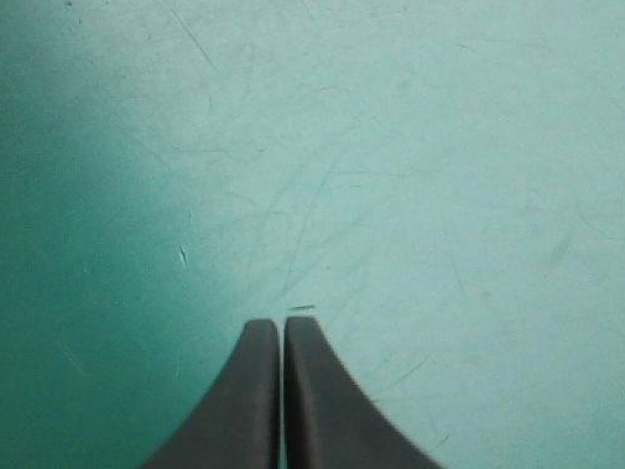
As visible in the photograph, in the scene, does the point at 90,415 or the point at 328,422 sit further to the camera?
the point at 90,415

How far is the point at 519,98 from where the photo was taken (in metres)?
0.258

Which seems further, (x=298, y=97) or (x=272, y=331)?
(x=298, y=97)

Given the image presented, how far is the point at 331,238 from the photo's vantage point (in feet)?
0.774

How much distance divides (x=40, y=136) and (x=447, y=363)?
0.183 meters

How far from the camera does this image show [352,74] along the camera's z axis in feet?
0.854

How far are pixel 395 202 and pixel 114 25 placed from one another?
0.482 feet

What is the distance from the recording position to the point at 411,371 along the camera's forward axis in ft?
0.724

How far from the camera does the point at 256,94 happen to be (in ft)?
0.840

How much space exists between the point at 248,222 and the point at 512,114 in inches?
4.62

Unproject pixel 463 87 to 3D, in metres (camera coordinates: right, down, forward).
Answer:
(0.063, -0.062, 0.259)

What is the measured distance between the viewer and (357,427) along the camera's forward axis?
0.265 feet

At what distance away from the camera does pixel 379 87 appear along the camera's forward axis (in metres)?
0.259

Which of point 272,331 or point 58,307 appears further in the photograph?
point 58,307

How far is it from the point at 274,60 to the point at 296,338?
0.182m

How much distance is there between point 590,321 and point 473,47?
0.121 meters

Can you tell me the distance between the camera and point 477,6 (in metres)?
0.273

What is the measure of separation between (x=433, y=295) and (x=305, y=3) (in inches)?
5.58

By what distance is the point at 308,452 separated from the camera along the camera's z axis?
0.246 ft

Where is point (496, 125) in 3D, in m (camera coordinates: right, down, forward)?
(0.075, -0.045, 0.254)

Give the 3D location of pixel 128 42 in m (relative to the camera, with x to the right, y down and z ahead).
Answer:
(-0.081, -0.085, 0.263)
